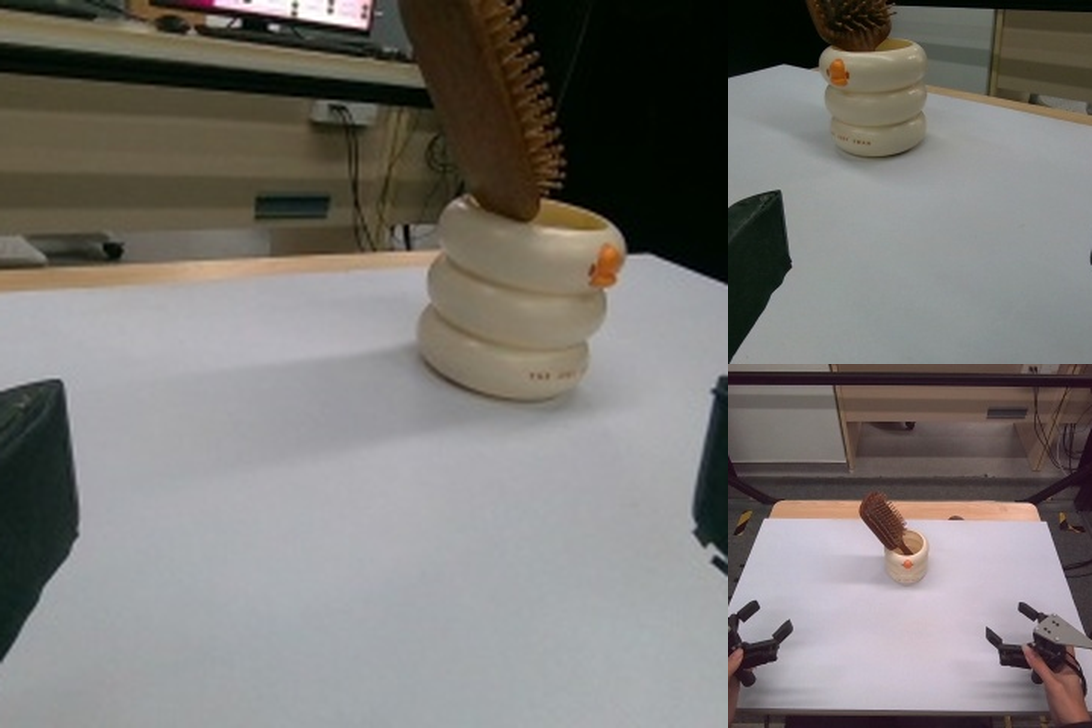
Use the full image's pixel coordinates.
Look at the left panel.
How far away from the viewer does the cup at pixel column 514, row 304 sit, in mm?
354 mm.
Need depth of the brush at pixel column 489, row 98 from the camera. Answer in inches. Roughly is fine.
12 in.
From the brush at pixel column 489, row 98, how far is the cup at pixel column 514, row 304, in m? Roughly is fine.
0.11 m.
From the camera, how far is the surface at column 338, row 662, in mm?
204 mm.
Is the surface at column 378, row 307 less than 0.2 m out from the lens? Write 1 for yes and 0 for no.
0
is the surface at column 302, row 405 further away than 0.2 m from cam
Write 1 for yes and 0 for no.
1
